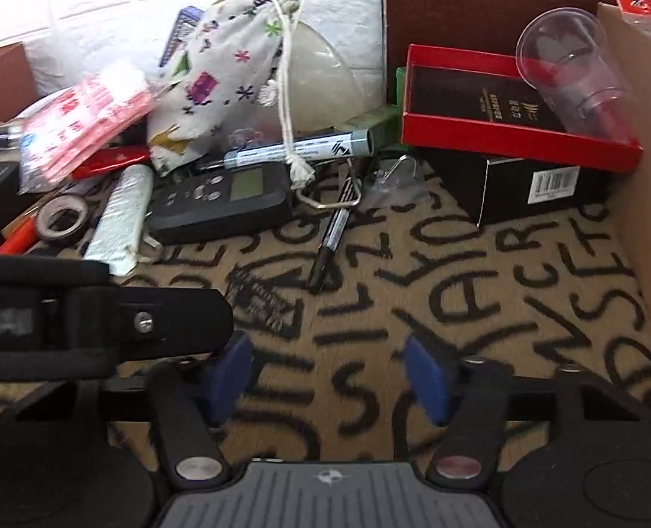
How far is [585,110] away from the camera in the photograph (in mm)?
185

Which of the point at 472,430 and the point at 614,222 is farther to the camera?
the point at 614,222

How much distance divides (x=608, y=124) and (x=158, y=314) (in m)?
0.222

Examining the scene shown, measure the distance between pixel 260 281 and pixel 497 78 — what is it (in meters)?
0.206

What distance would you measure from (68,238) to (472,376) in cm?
25.9

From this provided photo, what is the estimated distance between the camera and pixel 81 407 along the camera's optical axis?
71mm

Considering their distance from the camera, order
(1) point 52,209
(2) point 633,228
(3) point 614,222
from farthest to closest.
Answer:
1. (1) point 52,209
2. (3) point 614,222
3. (2) point 633,228

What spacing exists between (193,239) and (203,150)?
0.250ft

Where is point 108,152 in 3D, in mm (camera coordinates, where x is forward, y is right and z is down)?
(297, -164, -82)

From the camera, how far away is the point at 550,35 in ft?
0.691

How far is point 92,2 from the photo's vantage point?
31.1 cm

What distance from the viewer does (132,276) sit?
0.230m

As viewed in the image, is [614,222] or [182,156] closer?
[614,222]

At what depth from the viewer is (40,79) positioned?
1.222 feet

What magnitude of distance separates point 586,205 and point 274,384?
0.217 meters

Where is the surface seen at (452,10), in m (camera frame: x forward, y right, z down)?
(0.266, 0.091, -0.179)

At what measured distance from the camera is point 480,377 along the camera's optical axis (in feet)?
0.286

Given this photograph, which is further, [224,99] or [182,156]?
[182,156]

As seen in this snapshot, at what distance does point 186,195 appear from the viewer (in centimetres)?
25.3

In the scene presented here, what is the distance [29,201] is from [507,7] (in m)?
0.380

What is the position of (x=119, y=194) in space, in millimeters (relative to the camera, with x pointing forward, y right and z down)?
(275, -141, -46)

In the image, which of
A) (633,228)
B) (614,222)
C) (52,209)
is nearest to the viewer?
(633,228)

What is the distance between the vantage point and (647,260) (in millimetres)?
187
